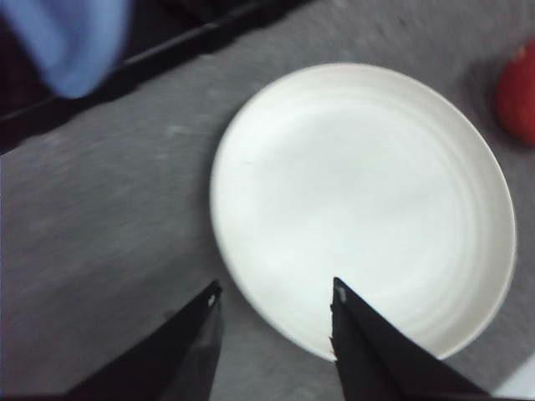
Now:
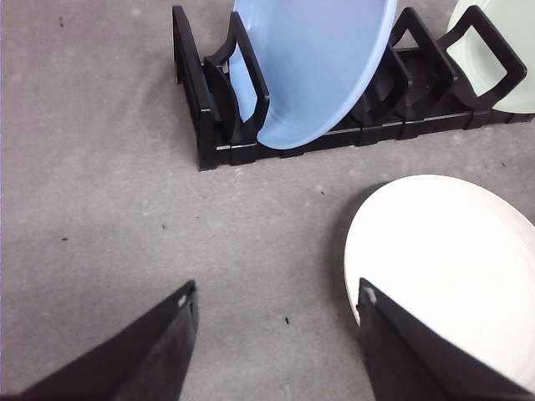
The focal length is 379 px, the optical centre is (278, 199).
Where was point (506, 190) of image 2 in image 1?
[408, 56]
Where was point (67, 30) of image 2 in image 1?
out of view
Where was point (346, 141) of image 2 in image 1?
[191, 52]
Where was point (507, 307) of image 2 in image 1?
[427, 204]
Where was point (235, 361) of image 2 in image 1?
hidden
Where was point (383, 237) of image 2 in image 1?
[264, 171]
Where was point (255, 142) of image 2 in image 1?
[51, 96]
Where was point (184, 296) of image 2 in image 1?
on the gripper
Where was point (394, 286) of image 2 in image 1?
[291, 226]
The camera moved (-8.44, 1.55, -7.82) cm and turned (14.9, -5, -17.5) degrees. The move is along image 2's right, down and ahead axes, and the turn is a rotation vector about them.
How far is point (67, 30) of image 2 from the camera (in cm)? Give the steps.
Match in image 1: out of view, so can't triangulate
Depth by eye ~ 39.9 cm
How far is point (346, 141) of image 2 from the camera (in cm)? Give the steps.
Match in image 1: (191, 52)
Lens distortion: small
Corrected for the turn = (191, 52) rotated by (-14.9, 5, 17.5) degrees = (259, 144)
Shift in x = 259 - 346 = -87 px
Pixels from centre = 259 - 278 = -19 px
Depth = (focal length * move right - pixels from centre * move ahead) / shift = (379 * (-8.44) - (-19) * (-7.82)) / (-87) = (-3198.76 - 148.58) / (-87) = -3347.34 / (-87) = 38.5 cm
